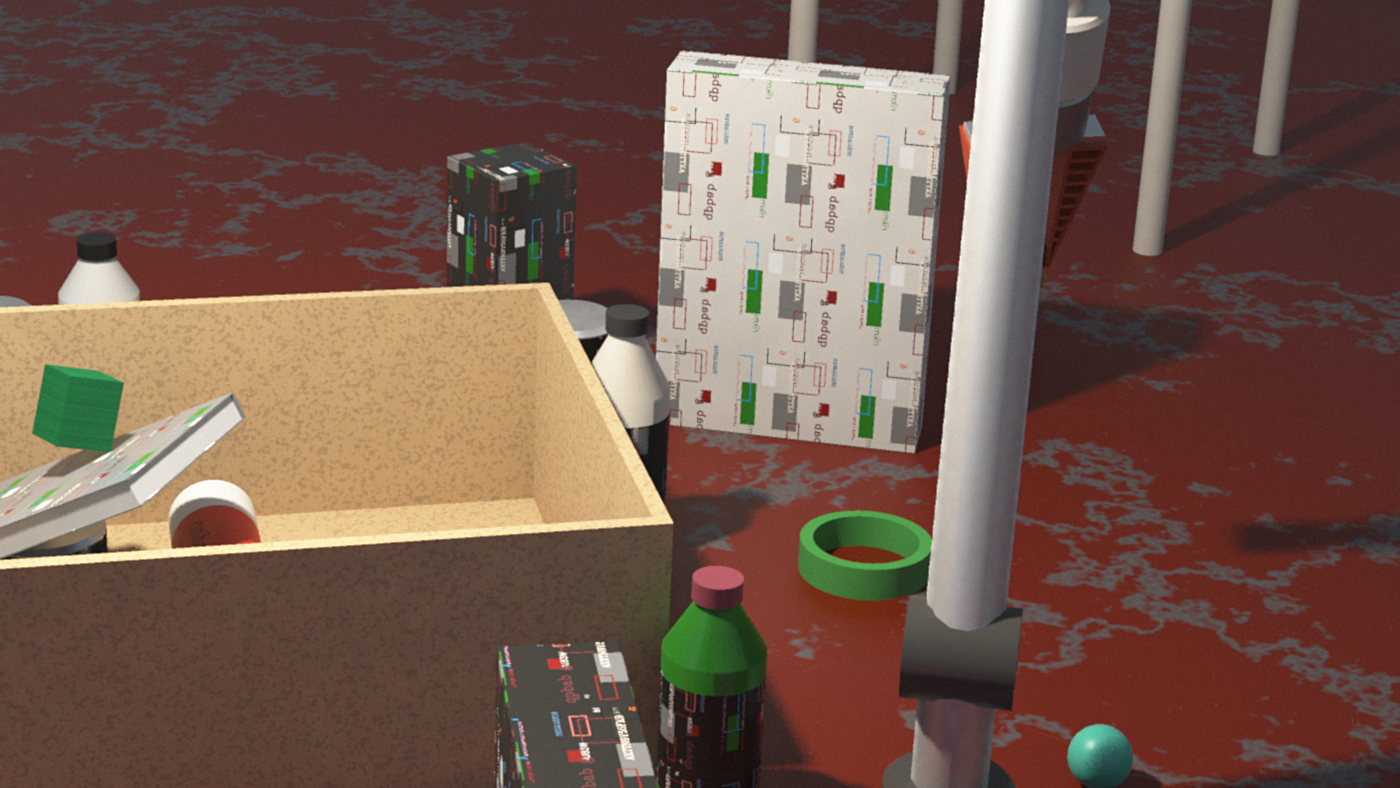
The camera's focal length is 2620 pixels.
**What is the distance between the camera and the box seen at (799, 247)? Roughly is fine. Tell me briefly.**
The box seen at (799, 247) sits about 7 ft away.

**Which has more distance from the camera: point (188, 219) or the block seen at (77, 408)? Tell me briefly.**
Point (188, 219) is further away.

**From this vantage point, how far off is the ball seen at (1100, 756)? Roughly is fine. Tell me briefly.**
The ball seen at (1100, 756) sits about 5 ft away.

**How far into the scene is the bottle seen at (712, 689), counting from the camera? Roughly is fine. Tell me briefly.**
It's roughly 5 ft from the lens.

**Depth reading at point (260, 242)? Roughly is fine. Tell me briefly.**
About 8 ft from the camera.

